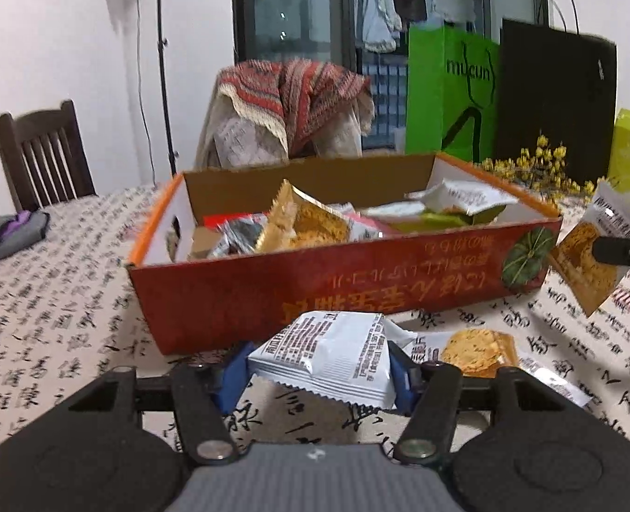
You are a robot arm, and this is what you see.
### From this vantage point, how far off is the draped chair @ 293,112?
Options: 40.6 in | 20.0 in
40.6 in

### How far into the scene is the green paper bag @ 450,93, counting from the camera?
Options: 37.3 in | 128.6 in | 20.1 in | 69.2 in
20.1 in

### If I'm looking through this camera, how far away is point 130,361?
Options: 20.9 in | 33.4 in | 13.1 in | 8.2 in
8.2 in

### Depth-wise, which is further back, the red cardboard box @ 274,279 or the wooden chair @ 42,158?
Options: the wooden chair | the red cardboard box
the wooden chair

